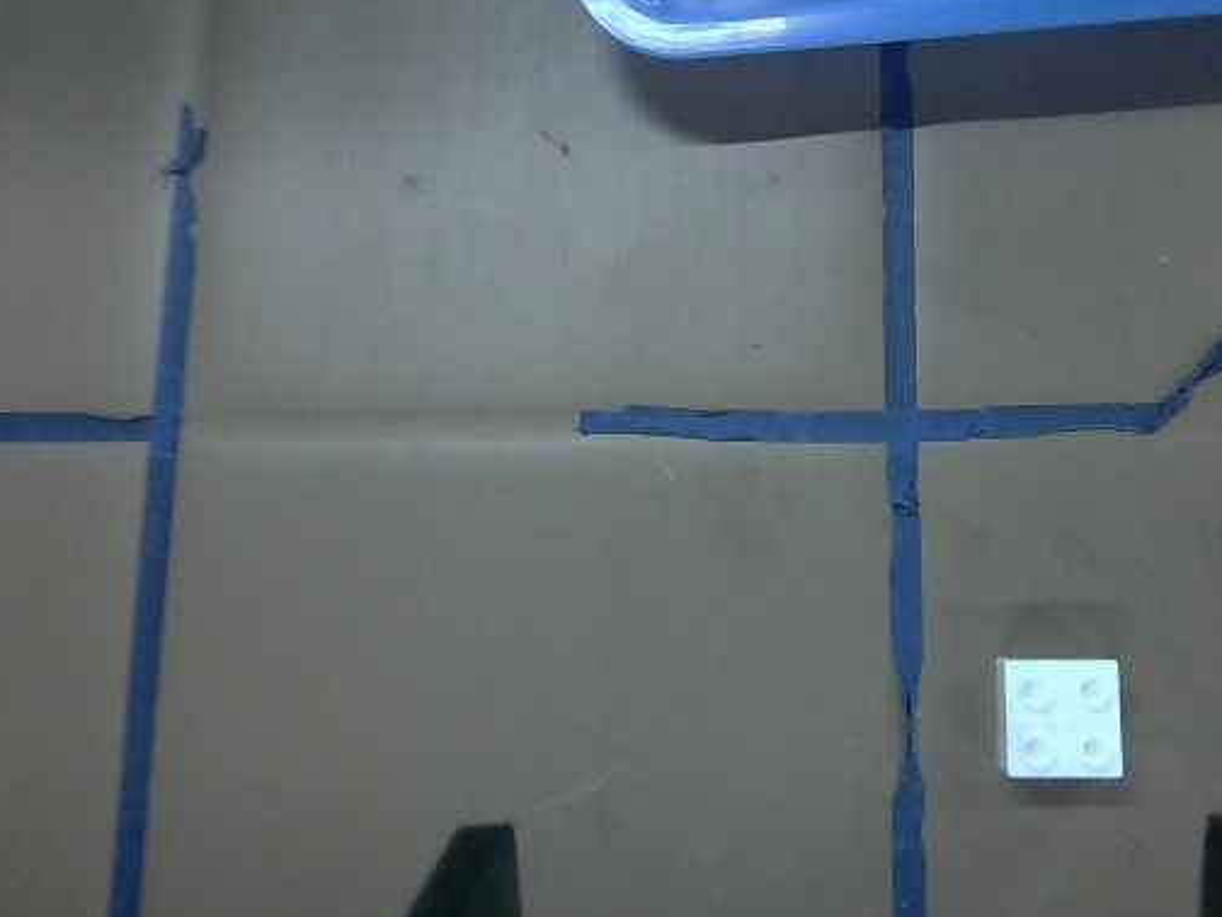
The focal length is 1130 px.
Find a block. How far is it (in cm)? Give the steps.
Pixel: (1060, 707)
Edge pixels: (1000, 718), (1118, 718)
Apparent size = 1118 − 1000 = 118 px
Physical size ≈ 3.3 cm
Depth = focal length × physical size / apparent size = 1130 × 3.3 / 118 = 31.6 cm
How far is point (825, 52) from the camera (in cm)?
37.1
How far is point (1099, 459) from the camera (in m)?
0.345
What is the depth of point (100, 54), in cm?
39.4
